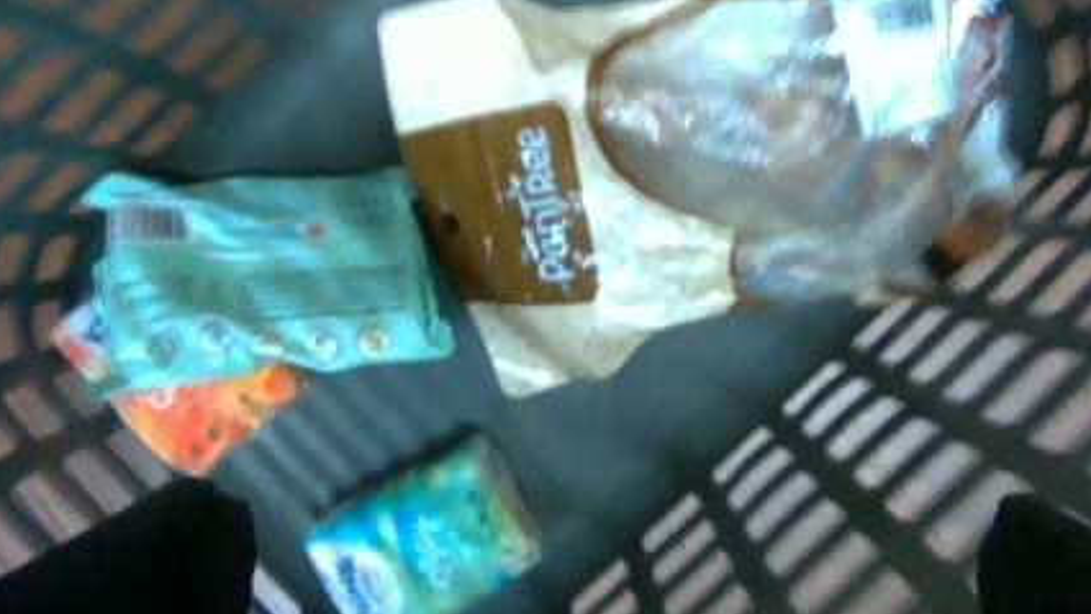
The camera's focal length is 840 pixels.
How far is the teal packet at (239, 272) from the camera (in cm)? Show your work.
Real span ≈ 11.1 cm
Edge pixels: (96, 286), (423, 255)
Span in the image = √((423 - 96)² + (286 - 255)²) = 328 px
Distance from the camera = focal length · real span / span in the image = 840 · 11.1 / 328 = 28.4 cm
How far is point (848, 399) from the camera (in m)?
0.281
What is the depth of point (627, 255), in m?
0.284
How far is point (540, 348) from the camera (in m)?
0.308
